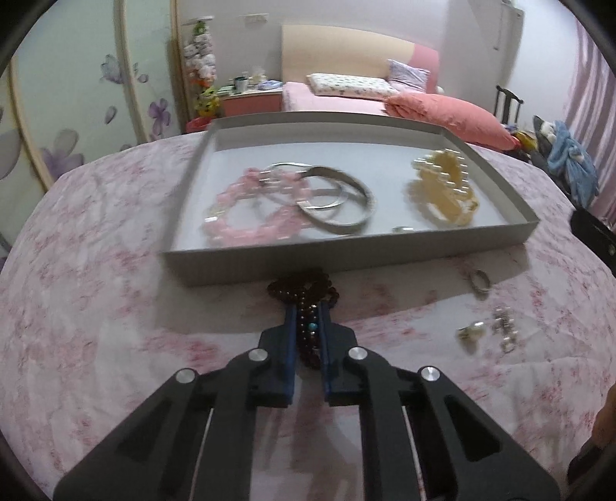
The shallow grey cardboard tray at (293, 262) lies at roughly 0.130 meters from the camera.
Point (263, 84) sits 1.497 meters from the camera.
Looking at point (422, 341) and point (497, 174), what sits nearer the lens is point (422, 341).
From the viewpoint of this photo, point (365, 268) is 0.151 meters away.
